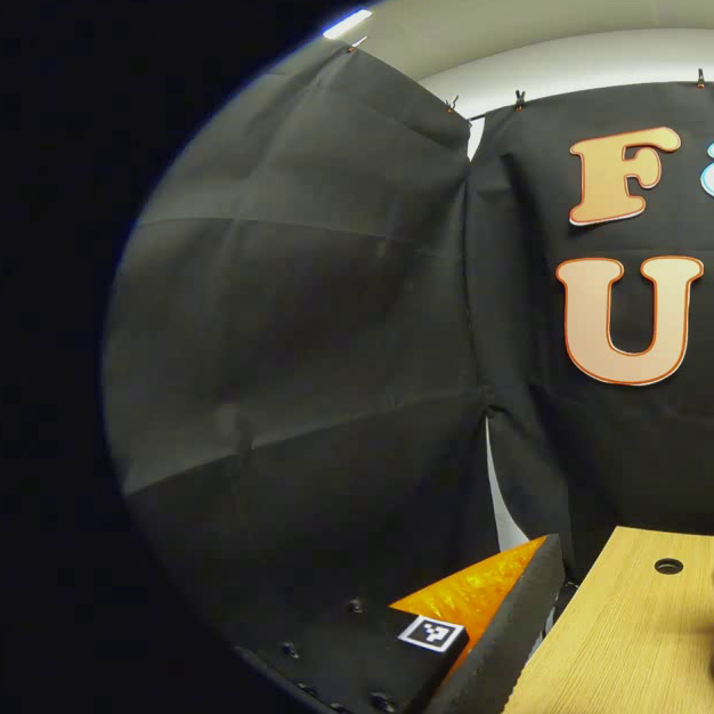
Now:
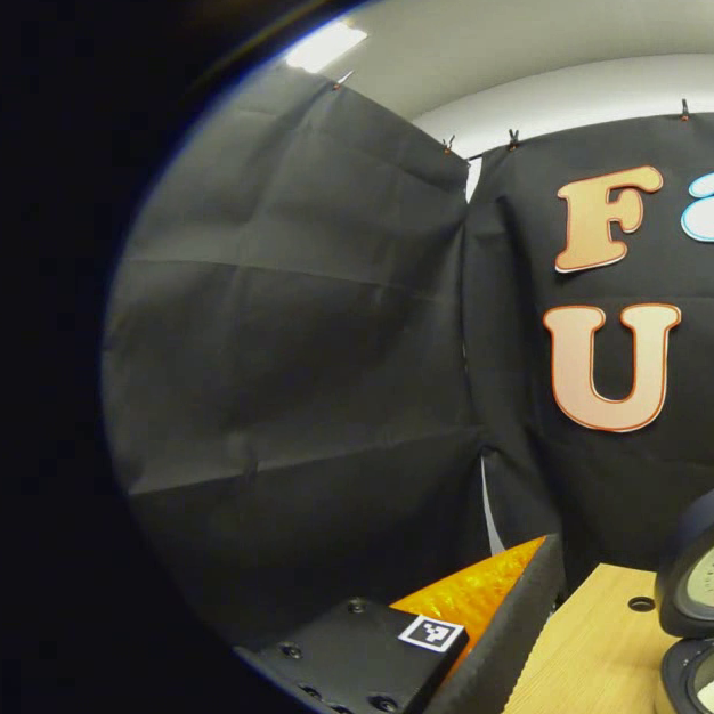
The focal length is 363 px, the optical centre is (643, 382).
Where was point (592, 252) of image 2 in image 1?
[609, 206]
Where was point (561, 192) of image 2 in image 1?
[575, 148]
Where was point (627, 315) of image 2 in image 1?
[648, 267]
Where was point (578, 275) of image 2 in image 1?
[594, 228]
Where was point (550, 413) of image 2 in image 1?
[560, 369]
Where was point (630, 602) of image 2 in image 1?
[656, 565]
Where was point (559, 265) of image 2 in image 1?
[574, 218]
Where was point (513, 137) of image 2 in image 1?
[520, 97]
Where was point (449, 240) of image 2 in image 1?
[452, 195]
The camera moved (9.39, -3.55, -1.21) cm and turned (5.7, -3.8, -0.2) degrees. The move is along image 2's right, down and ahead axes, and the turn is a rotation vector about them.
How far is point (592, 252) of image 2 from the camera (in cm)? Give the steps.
Same point in image 1: (609, 206)
Lens distortion: too large to triangulate
Estimated depth ≈ 80.9 cm
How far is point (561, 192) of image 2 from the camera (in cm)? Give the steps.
Same point in image 1: (575, 148)
Lens distortion: too large to triangulate
Estimated depth ≈ 83.5 cm
